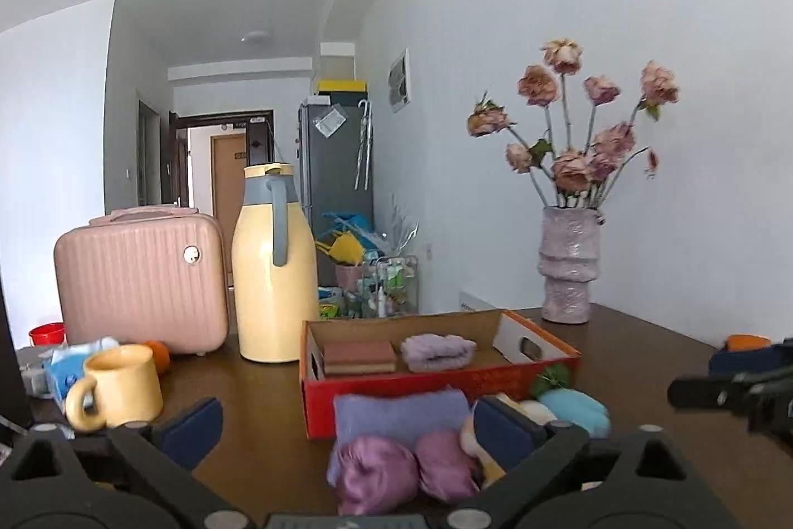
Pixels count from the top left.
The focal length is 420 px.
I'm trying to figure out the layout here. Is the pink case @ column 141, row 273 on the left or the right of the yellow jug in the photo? left
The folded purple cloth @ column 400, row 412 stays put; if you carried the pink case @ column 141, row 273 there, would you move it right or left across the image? right
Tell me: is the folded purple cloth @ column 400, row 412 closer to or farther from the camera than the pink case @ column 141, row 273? closer
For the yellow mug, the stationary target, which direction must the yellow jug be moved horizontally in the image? left
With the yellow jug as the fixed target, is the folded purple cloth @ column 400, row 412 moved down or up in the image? up
